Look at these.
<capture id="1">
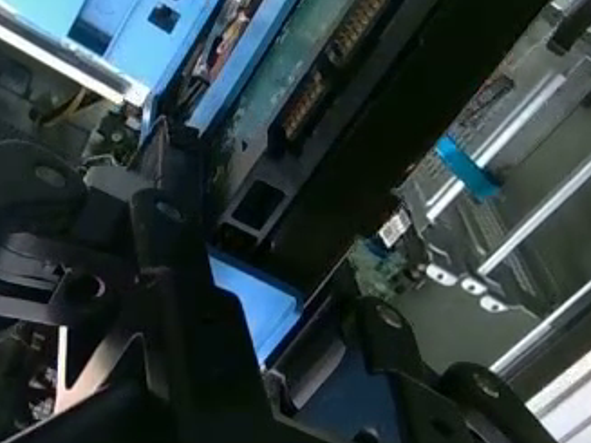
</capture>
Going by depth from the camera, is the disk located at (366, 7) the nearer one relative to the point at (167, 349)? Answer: nope
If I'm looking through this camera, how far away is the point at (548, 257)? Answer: ~431 millimetres
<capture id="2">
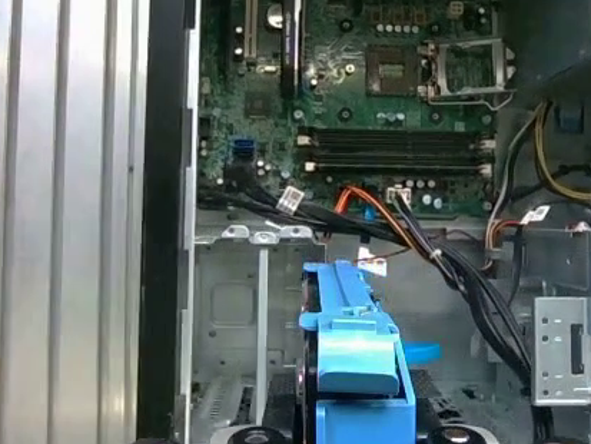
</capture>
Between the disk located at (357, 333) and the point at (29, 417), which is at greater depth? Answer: the point at (29, 417)
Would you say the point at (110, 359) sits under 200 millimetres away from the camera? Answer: nope
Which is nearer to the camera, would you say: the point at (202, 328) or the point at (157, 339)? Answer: the point at (157, 339)
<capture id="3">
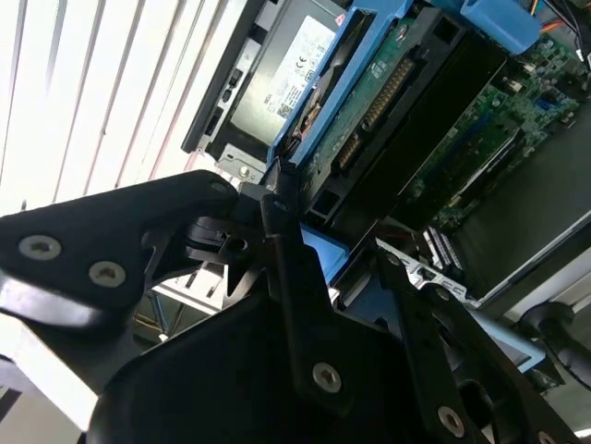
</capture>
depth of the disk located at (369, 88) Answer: ~124 millimetres
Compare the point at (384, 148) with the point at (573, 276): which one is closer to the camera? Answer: the point at (384, 148)
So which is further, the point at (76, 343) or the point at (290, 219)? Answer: the point at (290, 219)
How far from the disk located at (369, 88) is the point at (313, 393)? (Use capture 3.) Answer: ~99 millimetres
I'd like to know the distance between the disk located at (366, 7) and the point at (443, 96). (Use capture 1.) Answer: ~19 millimetres
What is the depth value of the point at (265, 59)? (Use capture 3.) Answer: ~278 millimetres
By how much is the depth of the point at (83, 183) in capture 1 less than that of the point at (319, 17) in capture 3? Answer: 154 millimetres
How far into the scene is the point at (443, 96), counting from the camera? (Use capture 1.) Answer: ~119 millimetres
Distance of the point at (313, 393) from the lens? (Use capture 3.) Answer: ~61 millimetres
